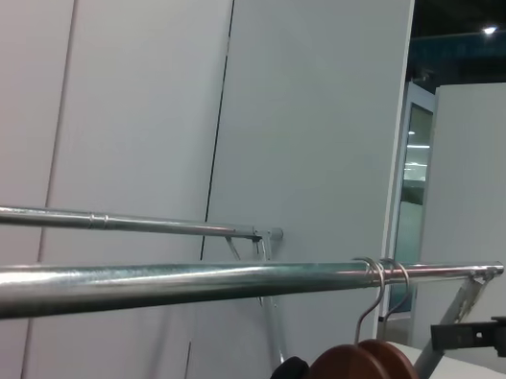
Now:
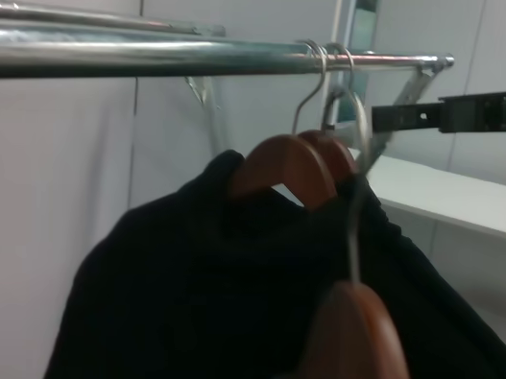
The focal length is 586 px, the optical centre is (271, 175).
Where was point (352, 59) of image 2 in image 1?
[407, 272]
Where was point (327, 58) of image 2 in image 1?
[384, 272]
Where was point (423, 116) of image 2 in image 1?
[479, 335]
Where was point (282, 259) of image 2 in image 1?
out of view
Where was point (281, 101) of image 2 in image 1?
[336, 299]
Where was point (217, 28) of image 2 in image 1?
[276, 230]
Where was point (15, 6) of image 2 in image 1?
[106, 217]
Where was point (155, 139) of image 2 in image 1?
[212, 335]
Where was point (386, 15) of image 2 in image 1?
[433, 213]
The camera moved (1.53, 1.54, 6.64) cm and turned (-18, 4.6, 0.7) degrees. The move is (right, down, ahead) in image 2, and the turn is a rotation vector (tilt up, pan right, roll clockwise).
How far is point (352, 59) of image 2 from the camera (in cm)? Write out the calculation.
Same point in image 1: (407, 272)
Lens distortion: small
Corrected for the turn = (407, 272) rotated by (18, -4.6, -0.7) degrees = (358, 85)
Shift in y = 85 - 59 = 26 px
Pixels from centre = 85 - 175 = -90 px
Depth = (focal length * move down - pixels from centre * move ahead) / shift = (586 * 1.54 - (-90) * 6.64) / 26 = (902.44 - (-597.6)) / 26 = 1500.04 / 26 = 57.7 cm
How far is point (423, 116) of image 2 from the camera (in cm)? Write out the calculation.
Same point in image 1: (479, 335)
Lens distortion: small
Corrected for the turn = (479, 335) rotated by (18, -4.6, -0.7) degrees = (422, 143)
Shift in y = 143 - 116 = 27 px
Pixels from centre = 143 - 175 = -32 px
Depth = (focal length * move down - pixels from centre * move ahead) / shift = (586 * 1.54 - (-32) * 6.64) / 27 = (902.44 - (-212.48)) / 27 = 1114.92 / 27 = 41.3 cm
